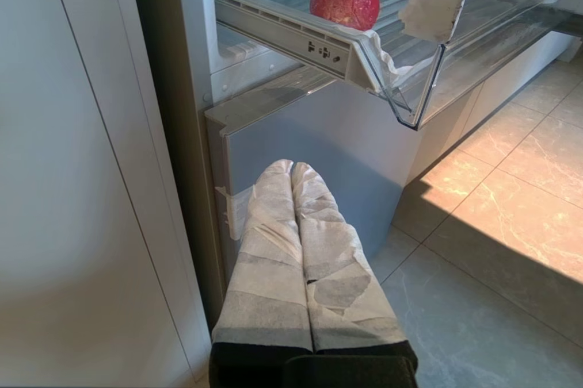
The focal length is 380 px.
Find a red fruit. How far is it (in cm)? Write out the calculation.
Position in the image: (345, 5)
Opposite edges: (309, 7), (380, 7)
Span in pixels = 380 − 309 = 71 px
True span ≈ 7.8 cm
Distance = focal length × true span / span in pixels = 380 × 7.8 / 71 = 41.7 cm
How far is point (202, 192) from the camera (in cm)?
51.7
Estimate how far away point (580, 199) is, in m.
1.43
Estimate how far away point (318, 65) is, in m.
0.37
